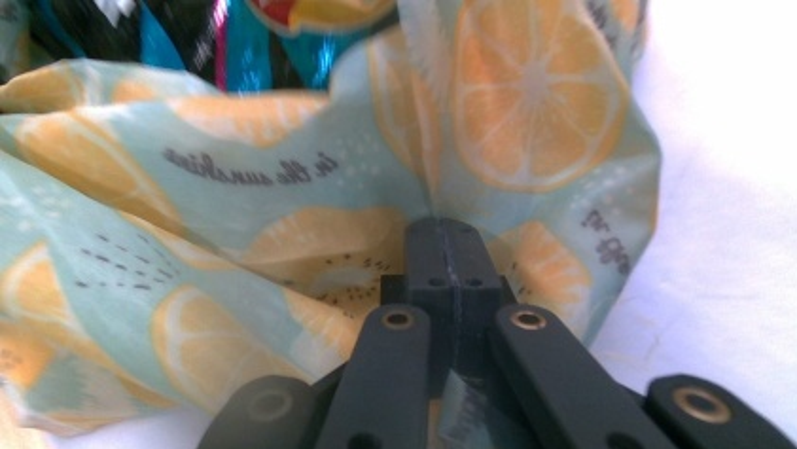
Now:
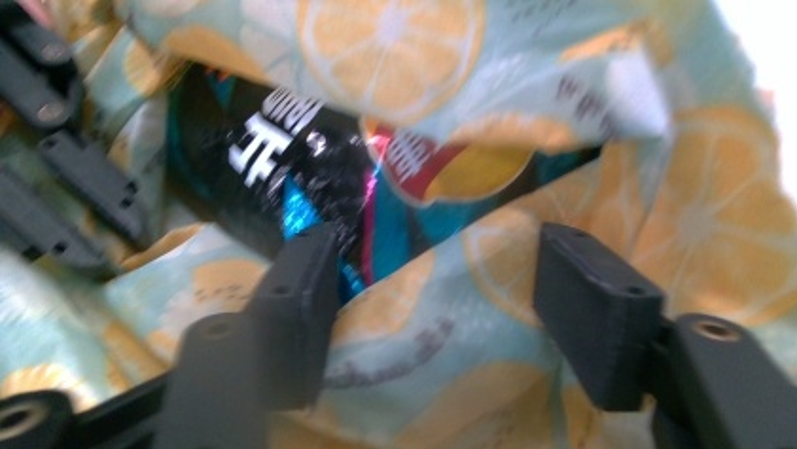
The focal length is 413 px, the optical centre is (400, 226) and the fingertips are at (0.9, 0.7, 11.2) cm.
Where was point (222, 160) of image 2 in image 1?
[88, 6]
